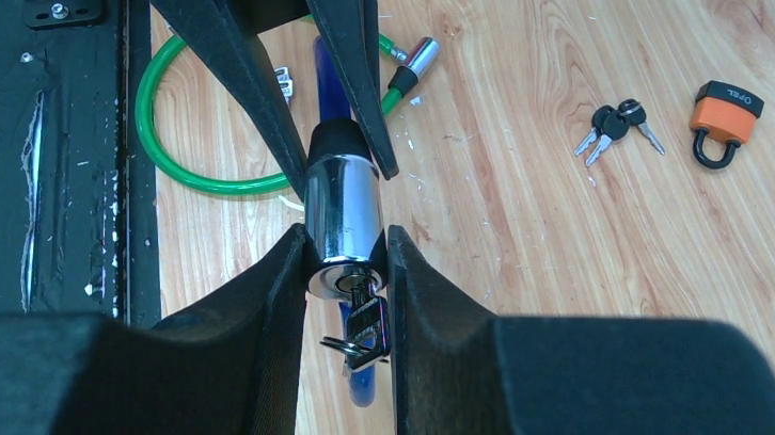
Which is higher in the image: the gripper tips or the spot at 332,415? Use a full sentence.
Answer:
The gripper tips are higher in the image.
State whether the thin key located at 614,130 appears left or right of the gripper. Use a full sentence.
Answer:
Relative to my fingers, the thin key located at 614,130 is on my right.
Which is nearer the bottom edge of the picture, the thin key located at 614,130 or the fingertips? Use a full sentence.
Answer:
The fingertips are nearer the bottom of the picture than the thin key located at 614,130.
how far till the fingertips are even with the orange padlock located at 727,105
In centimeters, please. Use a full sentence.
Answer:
Along the gripper's pointing direction, the orange padlock located at 727,105 lies ahead of the fingertips by 20.9 cm.
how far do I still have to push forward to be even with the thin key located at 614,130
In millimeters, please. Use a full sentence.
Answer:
The gripper's remaining advance to be level with the thin key located at 614,130 is 195 mm.
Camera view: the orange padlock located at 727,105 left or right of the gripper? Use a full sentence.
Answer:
To bring the tool in line with the orange padlock located at 727,105, nudge it right.
